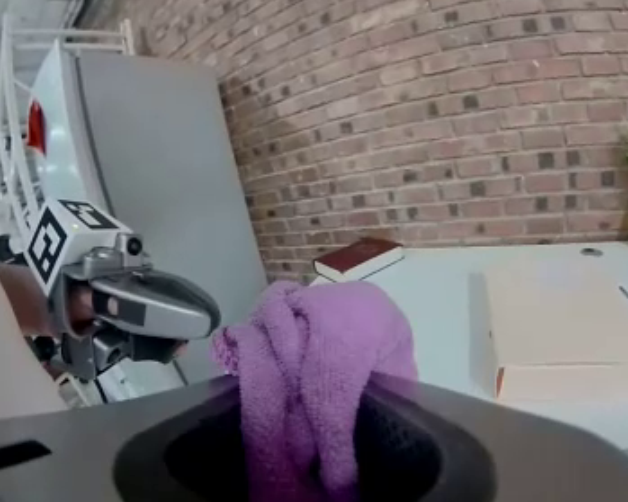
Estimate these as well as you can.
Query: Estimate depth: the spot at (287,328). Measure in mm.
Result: approximately 90mm
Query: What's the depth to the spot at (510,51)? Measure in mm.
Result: approximately 521mm
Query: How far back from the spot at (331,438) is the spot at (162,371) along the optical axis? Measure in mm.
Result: approximately 631mm
